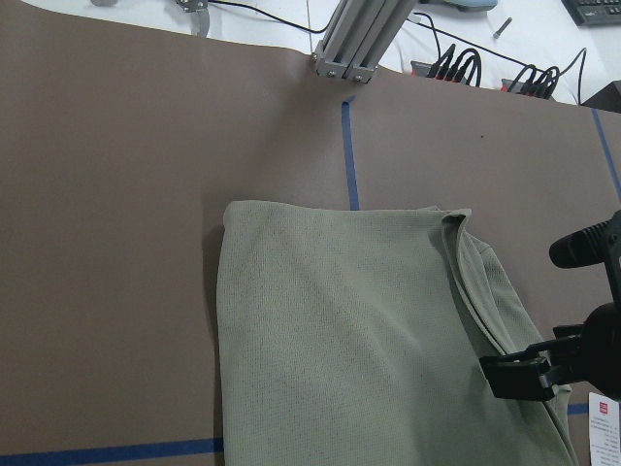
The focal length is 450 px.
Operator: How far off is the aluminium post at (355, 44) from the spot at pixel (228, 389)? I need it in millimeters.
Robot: 361 mm
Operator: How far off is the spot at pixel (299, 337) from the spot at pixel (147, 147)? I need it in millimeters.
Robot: 225 mm
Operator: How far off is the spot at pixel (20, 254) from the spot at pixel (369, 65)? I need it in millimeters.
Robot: 391 mm
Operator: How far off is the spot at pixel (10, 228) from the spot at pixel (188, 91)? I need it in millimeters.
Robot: 207 mm
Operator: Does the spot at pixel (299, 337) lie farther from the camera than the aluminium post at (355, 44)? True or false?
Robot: false
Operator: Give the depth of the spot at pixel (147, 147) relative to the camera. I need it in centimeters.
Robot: 42.2 cm
